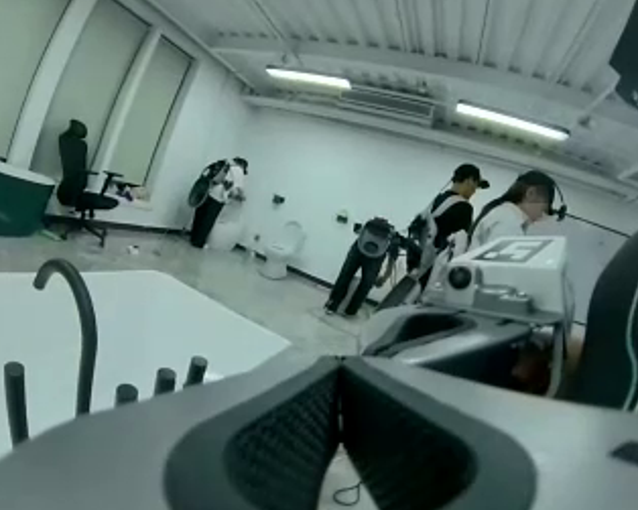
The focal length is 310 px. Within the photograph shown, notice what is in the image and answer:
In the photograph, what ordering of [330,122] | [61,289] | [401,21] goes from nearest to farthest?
1. [61,289]
2. [401,21]
3. [330,122]

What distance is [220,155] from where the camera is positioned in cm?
432.2

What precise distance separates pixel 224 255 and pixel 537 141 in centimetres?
422.3

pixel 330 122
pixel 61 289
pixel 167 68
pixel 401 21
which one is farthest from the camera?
pixel 330 122

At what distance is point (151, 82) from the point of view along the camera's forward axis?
302.6 centimetres

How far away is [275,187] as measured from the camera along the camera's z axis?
4.36 m

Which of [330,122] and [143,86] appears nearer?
[143,86]

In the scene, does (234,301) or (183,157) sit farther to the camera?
(183,157)

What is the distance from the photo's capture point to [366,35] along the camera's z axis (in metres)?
2.33

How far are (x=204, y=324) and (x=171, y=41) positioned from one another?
3.54 metres

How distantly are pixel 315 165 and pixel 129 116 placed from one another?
244.5 cm

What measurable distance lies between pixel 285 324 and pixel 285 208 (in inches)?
84.72

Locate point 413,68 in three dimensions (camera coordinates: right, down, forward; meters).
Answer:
(0.845, -1.672, 2.357)

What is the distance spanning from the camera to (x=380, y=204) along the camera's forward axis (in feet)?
12.73

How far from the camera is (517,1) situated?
1.30 metres

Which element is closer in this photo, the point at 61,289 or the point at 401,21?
the point at 61,289

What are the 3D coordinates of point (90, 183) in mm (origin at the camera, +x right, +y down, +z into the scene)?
(-2426, -676, 2797)

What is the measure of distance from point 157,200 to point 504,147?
4388mm

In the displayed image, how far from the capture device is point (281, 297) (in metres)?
3.17

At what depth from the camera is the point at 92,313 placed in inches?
13.83

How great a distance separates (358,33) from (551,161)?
8.641 ft

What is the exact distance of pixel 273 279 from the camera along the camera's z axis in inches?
144.63

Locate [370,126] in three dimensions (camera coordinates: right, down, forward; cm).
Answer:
(69.2, -172.2, 384.9)
